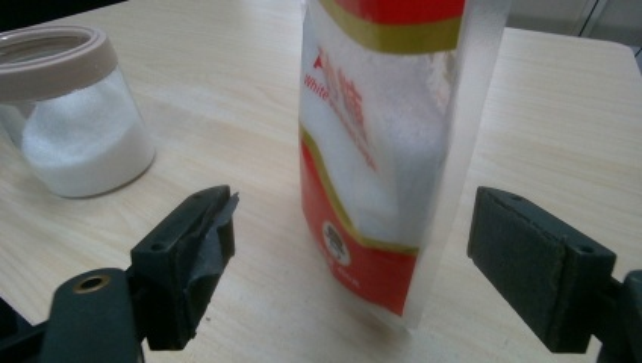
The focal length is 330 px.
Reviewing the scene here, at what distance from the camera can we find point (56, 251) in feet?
0.648

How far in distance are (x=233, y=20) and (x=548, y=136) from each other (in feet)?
1.481

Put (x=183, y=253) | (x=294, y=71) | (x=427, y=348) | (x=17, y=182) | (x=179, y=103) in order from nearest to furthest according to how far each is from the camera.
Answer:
(x=183, y=253) → (x=427, y=348) → (x=17, y=182) → (x=179, y=103) → (x=294, y=71)

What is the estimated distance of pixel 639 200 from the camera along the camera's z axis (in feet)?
0.709

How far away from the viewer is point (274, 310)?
165 millimetres

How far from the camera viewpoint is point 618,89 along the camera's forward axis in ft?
1.049

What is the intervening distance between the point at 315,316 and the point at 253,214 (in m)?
0.080

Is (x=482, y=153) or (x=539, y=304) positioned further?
(x=482, y=153)

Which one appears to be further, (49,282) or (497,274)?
(49,282)

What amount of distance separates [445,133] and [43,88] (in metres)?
0.204

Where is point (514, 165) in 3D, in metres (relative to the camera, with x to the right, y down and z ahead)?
(0.144, -0.012, 0.243)

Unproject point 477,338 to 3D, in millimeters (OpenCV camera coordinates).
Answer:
(73, 73, 152)

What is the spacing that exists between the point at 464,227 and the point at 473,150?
0.268 ft

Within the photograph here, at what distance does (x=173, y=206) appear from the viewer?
0.725 feet

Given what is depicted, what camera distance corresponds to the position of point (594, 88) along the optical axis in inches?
12.76

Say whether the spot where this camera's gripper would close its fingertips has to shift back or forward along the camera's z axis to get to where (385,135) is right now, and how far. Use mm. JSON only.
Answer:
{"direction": "back", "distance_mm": 23}

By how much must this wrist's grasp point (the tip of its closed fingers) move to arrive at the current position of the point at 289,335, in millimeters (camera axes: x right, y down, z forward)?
(-23, 66, 43)

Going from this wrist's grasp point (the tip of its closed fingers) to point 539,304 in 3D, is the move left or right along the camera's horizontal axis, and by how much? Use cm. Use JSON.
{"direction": "right", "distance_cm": 3.9}

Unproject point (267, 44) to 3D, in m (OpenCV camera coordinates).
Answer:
(-0.070, -0.180, 0.432)

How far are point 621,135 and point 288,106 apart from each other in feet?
0.927

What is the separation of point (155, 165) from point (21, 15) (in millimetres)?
542

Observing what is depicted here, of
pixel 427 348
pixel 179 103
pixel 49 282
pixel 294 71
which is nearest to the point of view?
pixel 427 348

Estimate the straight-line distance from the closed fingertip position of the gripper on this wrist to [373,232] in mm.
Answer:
15

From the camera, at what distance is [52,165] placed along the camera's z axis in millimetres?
208

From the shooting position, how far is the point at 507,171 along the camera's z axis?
23.9 cm

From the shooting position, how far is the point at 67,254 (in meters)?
0.195

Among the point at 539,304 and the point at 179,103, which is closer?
the point at 539,304
